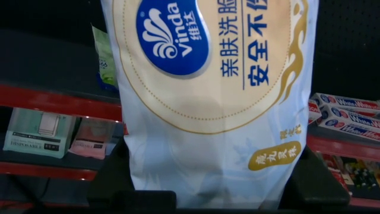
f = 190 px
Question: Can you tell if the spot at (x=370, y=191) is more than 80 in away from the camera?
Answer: no

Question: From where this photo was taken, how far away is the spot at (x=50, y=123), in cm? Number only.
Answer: 64.5

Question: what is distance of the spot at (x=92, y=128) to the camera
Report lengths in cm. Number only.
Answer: 71.0

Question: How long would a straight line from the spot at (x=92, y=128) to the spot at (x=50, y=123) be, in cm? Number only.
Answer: 12.4

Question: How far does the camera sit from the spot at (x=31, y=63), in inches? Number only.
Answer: 14.6

